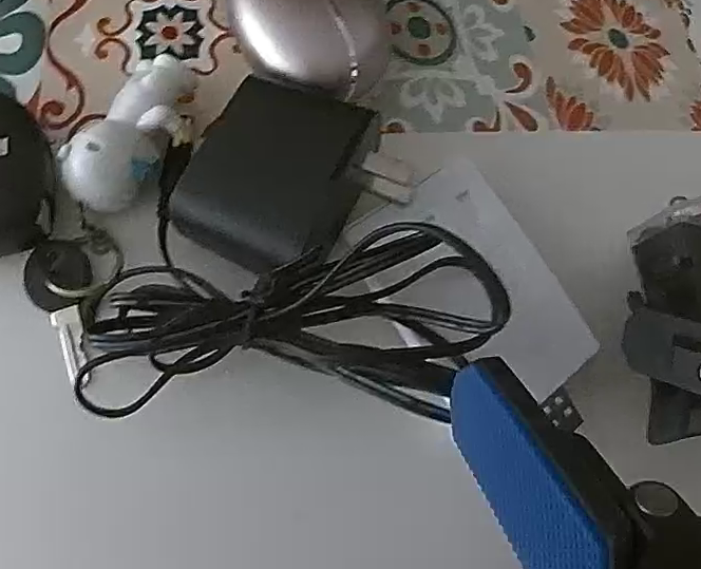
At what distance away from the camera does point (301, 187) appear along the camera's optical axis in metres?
0.168

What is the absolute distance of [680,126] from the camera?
238 millimetres

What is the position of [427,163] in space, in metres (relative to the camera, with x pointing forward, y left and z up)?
(0.213, -0.026, 0.039)

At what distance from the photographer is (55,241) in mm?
179

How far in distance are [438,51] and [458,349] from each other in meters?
0.115

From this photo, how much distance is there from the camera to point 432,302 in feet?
0.594

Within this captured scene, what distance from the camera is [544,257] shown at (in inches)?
8.32

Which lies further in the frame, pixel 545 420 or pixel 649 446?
pixel 649 446

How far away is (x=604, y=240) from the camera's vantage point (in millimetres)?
217

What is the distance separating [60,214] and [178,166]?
0.131 ft

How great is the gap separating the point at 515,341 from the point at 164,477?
10.6 centimetres

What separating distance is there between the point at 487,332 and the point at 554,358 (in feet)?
0.102

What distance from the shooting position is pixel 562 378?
184mm

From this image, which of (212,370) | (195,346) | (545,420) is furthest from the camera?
(212,370)

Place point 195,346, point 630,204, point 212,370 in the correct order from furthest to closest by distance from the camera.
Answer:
point 630,204
point 212,370
point 195,346

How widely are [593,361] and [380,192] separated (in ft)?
0.302

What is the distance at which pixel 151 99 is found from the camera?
178mm

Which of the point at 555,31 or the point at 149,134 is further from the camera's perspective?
the point at 555,31

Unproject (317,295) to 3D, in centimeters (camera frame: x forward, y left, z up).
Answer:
(16.5, 0.8, -0.3)

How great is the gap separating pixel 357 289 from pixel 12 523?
11.9cm

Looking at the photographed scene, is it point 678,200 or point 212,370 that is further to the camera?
point 678,200

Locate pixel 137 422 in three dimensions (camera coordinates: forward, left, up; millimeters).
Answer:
(176, 59, -41)

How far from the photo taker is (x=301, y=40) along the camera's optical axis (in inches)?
7.35
